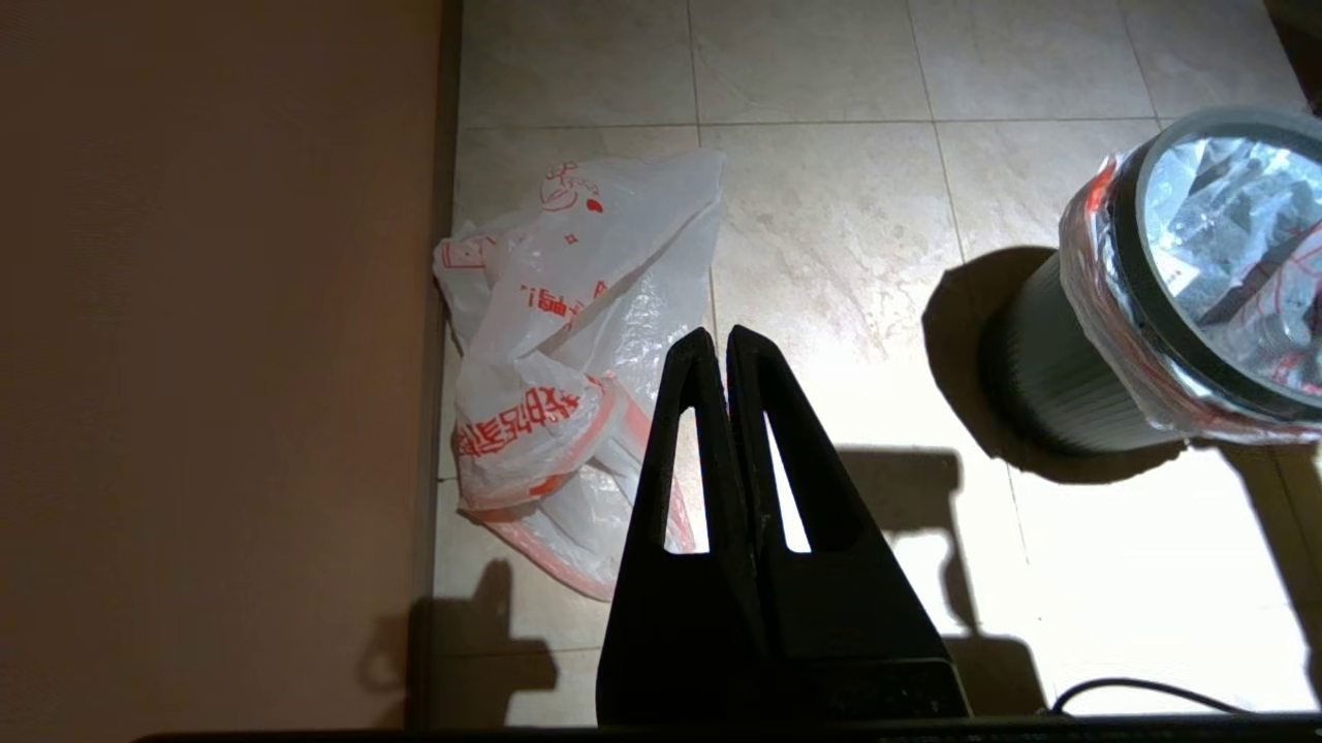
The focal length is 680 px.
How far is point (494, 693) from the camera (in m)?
0.684
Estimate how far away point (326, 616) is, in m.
0.463
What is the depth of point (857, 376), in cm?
82.5
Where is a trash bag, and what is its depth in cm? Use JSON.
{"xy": [571, 280], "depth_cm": 55.8}
